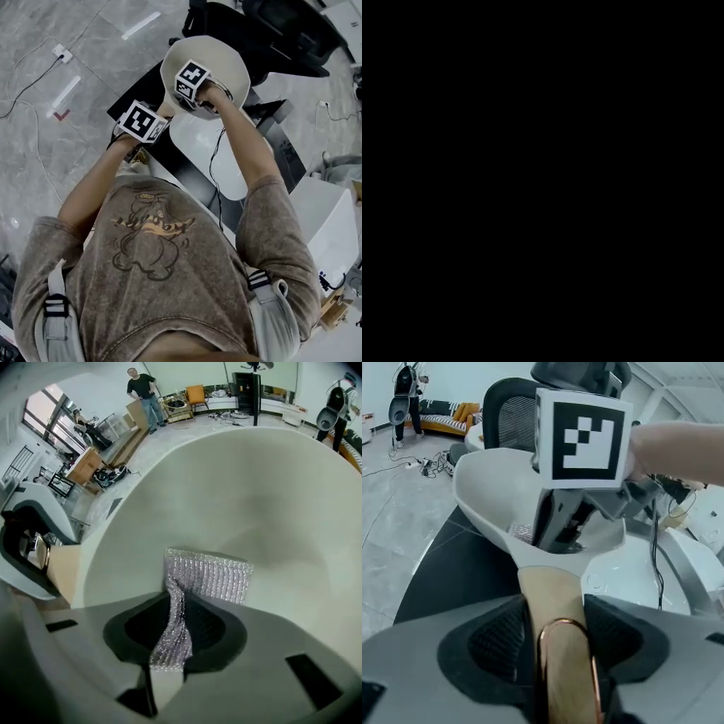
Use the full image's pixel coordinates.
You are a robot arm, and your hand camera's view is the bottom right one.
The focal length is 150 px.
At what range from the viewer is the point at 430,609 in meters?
0.156

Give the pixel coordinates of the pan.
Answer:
[482, 495]

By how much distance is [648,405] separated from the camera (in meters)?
1.946

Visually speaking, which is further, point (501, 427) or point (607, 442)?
point (501, 427)

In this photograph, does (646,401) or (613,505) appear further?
(646,401)

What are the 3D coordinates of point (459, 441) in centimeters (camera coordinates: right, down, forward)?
(-156.1, -179.5, 211.7)

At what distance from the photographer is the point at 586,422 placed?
0.075 m

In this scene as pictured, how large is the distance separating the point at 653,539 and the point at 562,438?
57.2 cm

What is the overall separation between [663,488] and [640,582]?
1.552 meters

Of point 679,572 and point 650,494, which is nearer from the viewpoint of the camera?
point 650,494

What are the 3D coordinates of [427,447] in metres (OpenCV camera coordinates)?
(-1.903, -1.468, 1.742)

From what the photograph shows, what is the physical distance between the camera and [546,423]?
0.249ft

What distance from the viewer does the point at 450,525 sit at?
23.4cm

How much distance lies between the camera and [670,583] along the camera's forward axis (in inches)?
13.86

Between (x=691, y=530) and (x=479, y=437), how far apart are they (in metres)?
6.146

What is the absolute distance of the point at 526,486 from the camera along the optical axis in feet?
1.100

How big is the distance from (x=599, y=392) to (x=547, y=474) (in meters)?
0.363

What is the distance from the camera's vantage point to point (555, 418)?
0.074 metres

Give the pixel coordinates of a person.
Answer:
[408, 383]
